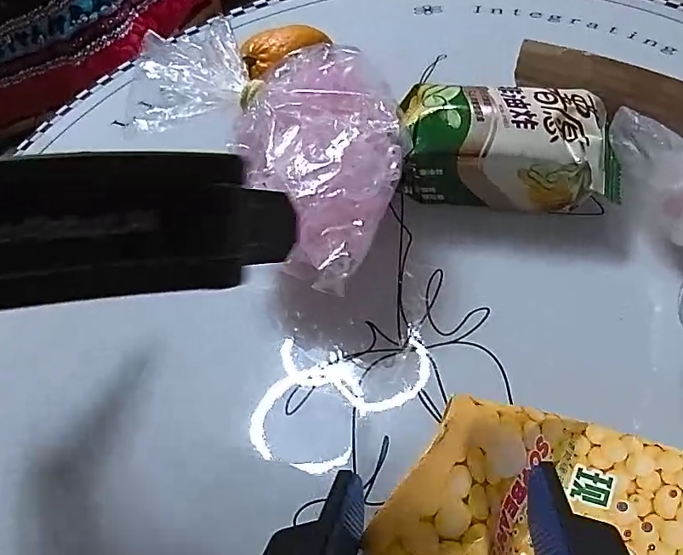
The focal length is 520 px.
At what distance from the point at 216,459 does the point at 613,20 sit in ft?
1.397

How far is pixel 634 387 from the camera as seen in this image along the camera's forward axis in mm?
158

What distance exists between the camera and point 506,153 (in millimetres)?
196

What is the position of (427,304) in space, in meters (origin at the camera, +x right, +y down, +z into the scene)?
(0.033, 0.010, 0.200)

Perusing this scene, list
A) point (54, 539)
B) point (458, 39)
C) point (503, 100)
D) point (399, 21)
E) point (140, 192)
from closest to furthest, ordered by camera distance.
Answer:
point (140, 192) < point (54, 539) < point (503, 100) < point (458, 39) < point (399, 21)

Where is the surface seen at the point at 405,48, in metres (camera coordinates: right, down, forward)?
(0.039, -0.169, 0.355)

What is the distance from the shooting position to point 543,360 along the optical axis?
173mm

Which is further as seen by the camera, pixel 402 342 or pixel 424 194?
pixel 424 194

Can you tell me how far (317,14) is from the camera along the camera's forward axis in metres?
0.436

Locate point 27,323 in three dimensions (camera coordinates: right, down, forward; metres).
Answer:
(-0.175, 0.018, 0.251)

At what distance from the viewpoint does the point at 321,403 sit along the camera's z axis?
0.596 ft

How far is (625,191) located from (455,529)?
0.185m

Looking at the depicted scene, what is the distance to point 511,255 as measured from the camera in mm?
208

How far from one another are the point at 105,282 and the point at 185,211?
0.052ft

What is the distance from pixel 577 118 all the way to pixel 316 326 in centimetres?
13.7

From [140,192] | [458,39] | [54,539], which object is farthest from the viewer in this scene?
[458,39]

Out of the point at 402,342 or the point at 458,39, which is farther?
the point at 458,39

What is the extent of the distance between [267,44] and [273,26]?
175 mm

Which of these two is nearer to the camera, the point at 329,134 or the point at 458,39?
the point at 329,134

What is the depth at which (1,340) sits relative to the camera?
248 mm

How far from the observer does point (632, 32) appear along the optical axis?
339mm

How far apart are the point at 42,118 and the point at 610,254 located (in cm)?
174.9

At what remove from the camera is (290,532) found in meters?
0.092
